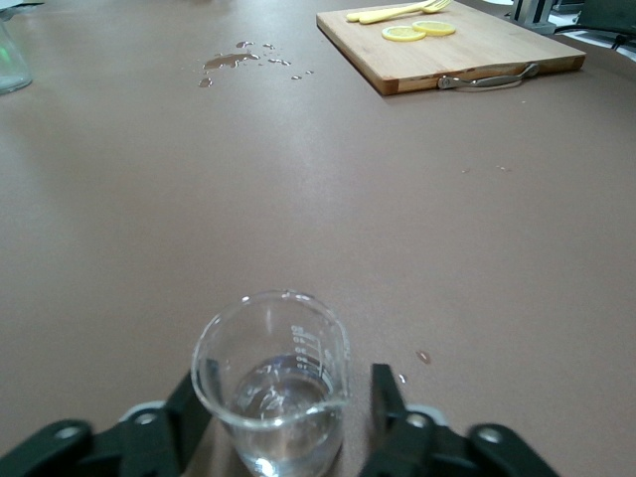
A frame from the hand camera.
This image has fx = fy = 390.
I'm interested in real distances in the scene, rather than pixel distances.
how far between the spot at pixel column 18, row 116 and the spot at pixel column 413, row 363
0.485 metres.
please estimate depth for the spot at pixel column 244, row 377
0.144 metres.
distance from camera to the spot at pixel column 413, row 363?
0.175 metres.
